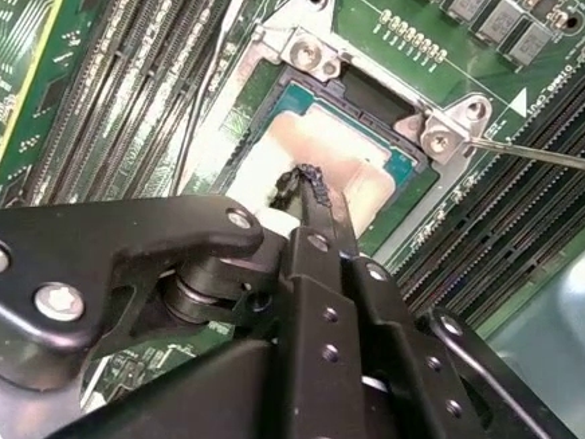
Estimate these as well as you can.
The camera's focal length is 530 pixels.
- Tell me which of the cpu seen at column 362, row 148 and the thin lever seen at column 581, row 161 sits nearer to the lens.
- Pretty sure it's the thin lever.
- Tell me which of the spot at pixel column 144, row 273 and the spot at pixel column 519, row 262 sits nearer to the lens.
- Pretty sure it's the spot at pixel column 144, row 273.
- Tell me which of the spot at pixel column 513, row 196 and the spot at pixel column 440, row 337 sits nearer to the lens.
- Pretty sure it's the spot at pixel column 440, row 337.
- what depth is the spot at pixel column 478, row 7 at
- Maybe 14.1 centimetres.
